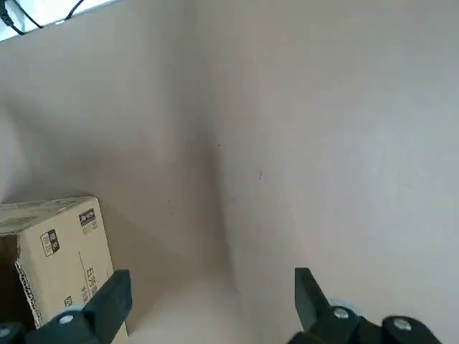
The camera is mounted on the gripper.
[INFO] tool tip to the box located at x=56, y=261 along axis: 27.0cm
[INFO] the box lateral position vs fingertips: 27.0cm to the left
